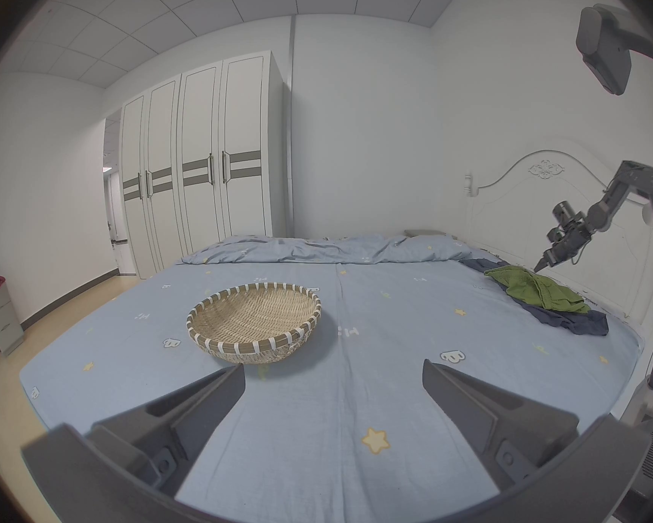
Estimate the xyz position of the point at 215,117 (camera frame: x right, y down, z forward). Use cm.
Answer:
(-83.9, -108.9, 116.7)

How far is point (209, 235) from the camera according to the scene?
1.441 metres

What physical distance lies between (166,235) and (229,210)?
68.0cm

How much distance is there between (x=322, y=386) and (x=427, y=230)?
6.327 feet

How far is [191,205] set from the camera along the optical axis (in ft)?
4.456

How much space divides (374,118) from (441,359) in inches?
80.01

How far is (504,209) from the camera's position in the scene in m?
0.932

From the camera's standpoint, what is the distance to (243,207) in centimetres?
138.2

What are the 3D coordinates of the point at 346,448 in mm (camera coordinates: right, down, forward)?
(23, 232, 182)

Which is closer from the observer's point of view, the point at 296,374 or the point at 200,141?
the point at 296,374

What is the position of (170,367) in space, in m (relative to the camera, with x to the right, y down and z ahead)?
(-0.311, 0.205, 0.295)

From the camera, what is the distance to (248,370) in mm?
312

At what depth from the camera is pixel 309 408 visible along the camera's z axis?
24.3cm

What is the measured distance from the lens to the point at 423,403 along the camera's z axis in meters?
0.237

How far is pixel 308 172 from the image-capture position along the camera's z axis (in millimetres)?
1779

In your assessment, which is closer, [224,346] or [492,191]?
[224,346]

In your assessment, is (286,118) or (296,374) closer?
(296,374)

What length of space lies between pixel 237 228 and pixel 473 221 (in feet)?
5.921

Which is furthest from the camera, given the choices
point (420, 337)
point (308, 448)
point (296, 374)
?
point (420, 337)

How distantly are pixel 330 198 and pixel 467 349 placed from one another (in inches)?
68.38

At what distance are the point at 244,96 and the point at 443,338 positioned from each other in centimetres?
179.7

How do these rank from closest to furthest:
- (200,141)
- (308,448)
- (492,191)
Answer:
(308,448), (492,191), (200,141)

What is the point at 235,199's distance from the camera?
1361 millimetres
